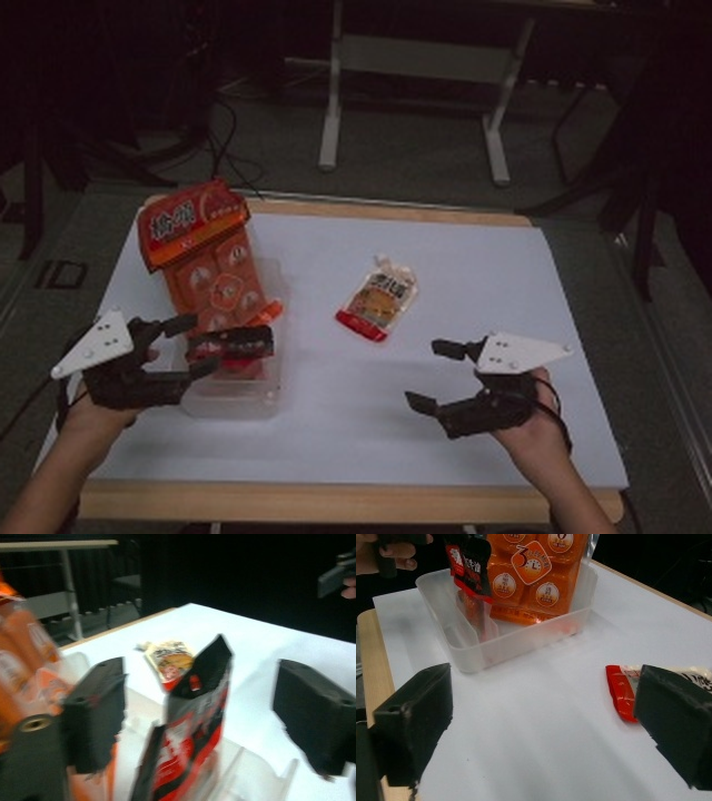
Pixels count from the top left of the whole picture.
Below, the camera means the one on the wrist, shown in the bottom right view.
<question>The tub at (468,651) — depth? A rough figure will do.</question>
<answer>The tub at (468,651) appears at a camera distance of 0.29 meters.</answer>
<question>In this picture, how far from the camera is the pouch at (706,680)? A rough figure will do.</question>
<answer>The camera's distance to the pouch at (706,680) comes out to 0.31 meters.</answer>
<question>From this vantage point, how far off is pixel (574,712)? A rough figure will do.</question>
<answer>The camera depth at pixel (574,712) is 0.29 meters.</answer>
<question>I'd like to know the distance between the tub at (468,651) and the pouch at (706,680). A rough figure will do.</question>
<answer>In the real scene, the tub at (468,651) and the pouch at (706,680) are separated by 0.30 meters, point to point.</answer>
